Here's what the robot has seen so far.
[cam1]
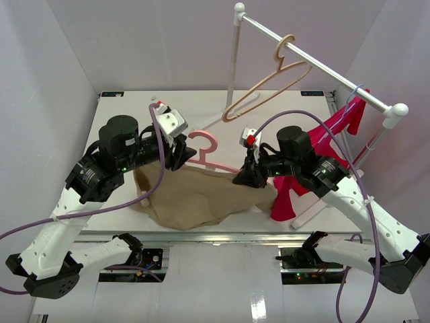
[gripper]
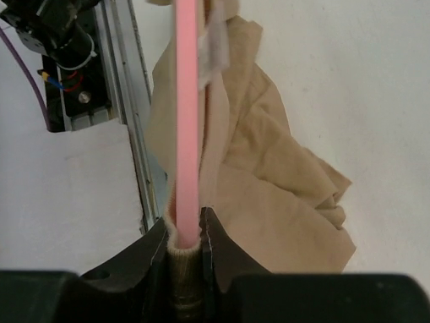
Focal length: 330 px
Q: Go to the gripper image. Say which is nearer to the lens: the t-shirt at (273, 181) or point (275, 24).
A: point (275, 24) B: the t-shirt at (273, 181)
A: B
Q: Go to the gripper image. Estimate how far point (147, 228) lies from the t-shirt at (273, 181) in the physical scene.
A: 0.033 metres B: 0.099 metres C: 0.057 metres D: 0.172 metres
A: D
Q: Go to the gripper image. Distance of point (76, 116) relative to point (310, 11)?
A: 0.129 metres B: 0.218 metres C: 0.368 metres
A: C
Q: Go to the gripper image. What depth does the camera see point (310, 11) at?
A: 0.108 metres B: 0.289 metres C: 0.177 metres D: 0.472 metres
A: D
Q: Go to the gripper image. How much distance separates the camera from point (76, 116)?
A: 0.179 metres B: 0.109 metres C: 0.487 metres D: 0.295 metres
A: C
